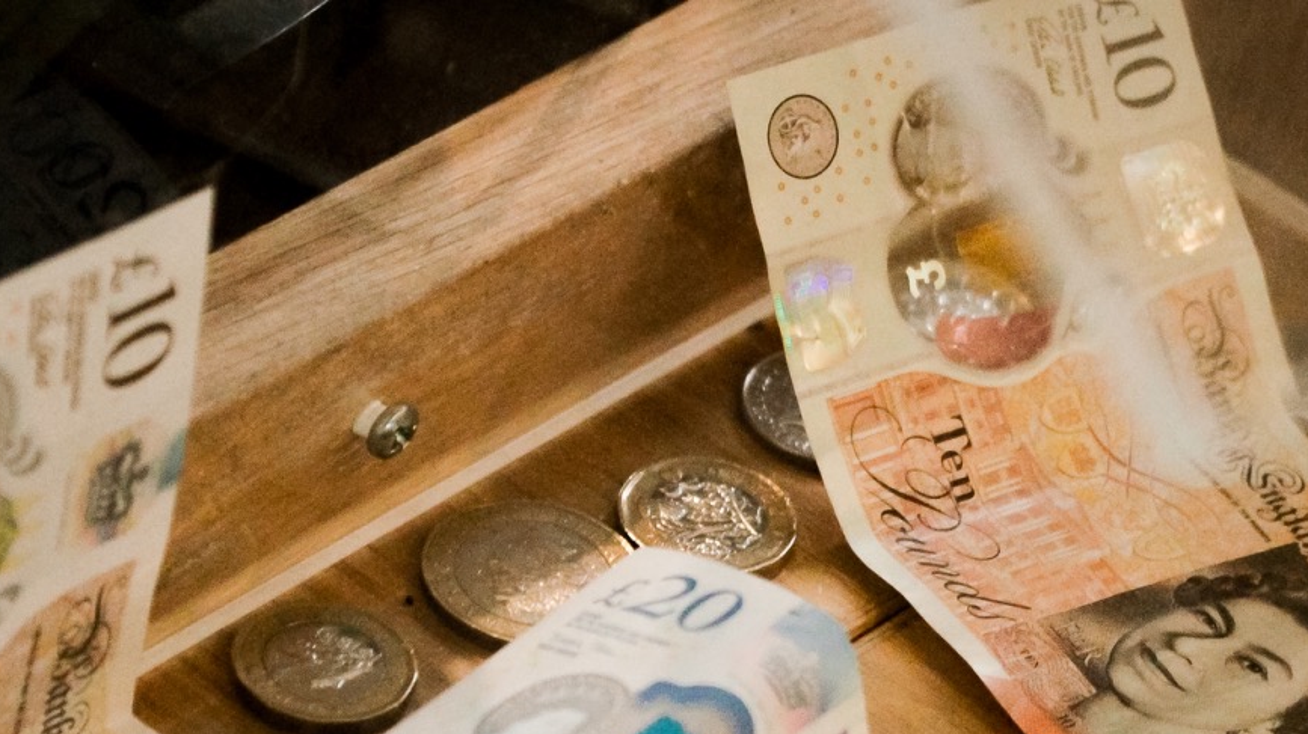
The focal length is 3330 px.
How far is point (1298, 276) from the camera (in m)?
0.502
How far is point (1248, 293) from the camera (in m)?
0.497
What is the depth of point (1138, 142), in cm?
49.0
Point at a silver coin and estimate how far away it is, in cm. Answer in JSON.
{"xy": [515, 564], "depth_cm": 43.7}
